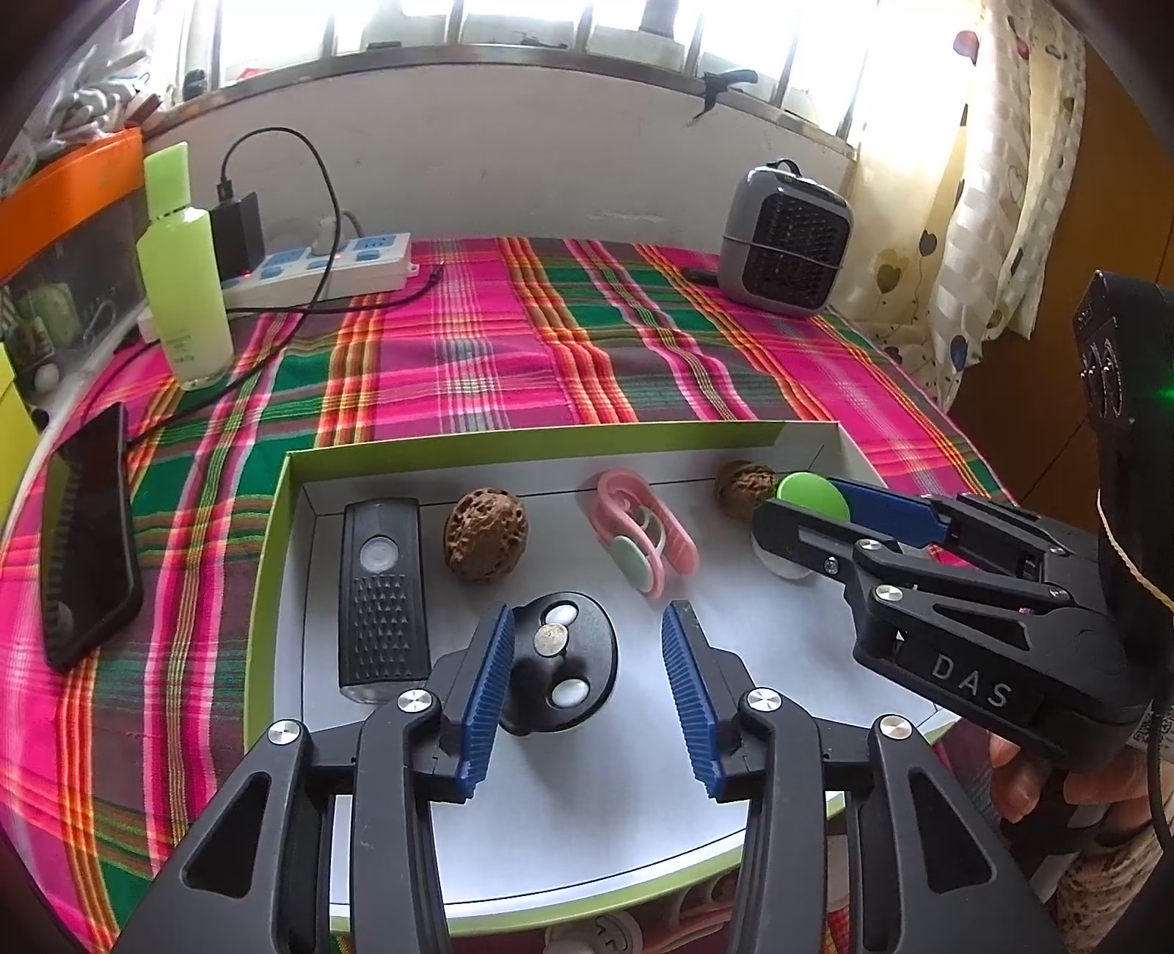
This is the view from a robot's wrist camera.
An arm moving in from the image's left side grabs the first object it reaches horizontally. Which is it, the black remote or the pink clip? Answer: the black remote
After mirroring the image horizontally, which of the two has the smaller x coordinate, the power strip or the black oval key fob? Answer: the black oval key fob
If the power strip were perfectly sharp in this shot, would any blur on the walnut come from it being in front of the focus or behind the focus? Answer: in front of the focus
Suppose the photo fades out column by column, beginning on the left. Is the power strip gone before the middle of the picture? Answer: yes
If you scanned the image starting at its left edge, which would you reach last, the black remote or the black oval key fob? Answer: the black oval key fob
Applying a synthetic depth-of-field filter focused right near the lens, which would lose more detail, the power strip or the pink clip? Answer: the power strip
